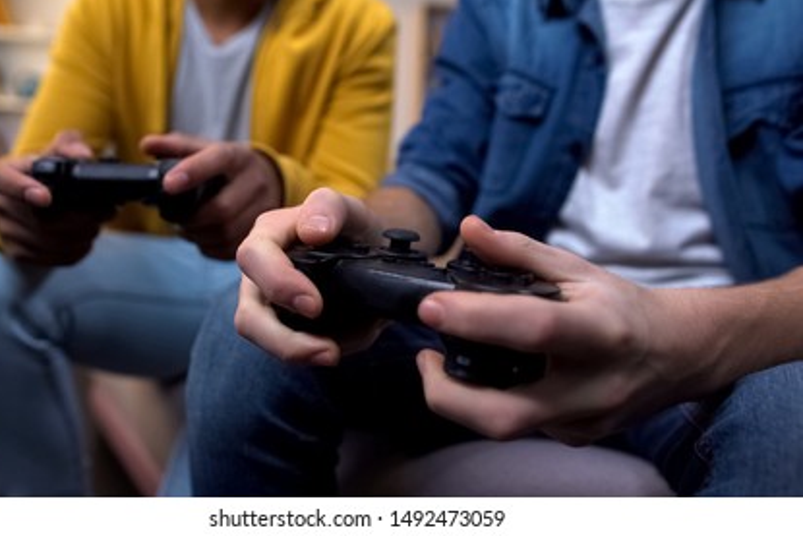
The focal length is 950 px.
Prompt: Depth reading at the black game controller @ (403, 295)?
A. 266 mm
B. 472 mm
Response: B

Prompt: Estimate how far from the lens the point at (554, 366) is.
A. 462 mm
B. 278 mm
Response: A

Prompt: distance from camera to the point at (647, 391)?
A. 1558 mm
B. 711 mm
C. 1053 mm
D. 480 mm
Response: D

